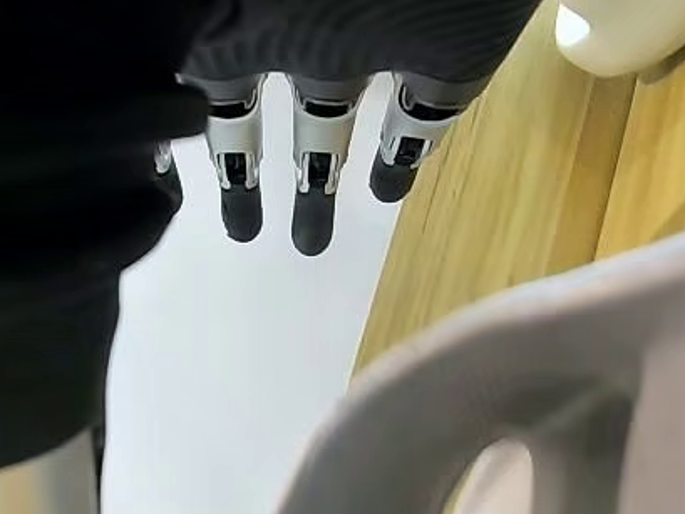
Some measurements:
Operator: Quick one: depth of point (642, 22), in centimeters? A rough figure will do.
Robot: 14 cm
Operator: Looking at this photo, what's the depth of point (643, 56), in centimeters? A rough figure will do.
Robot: 16 cm
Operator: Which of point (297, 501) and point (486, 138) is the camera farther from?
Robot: Point (486, 138)
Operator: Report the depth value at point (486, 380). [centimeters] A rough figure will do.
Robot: 10 cm
